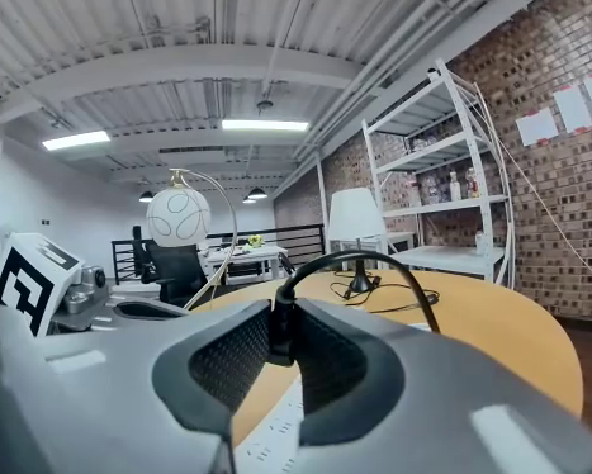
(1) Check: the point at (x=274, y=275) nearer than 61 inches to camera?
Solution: no
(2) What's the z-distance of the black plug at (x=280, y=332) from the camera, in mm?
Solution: approximately 108 millimetres
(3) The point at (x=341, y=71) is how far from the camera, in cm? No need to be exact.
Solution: approximately 156 centimetres
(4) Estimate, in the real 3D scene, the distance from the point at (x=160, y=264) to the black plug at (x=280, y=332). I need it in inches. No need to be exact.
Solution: approximately 70 inches
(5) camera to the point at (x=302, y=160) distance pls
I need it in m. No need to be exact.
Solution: approximately 4.04 metres
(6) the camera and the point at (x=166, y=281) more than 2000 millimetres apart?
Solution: no
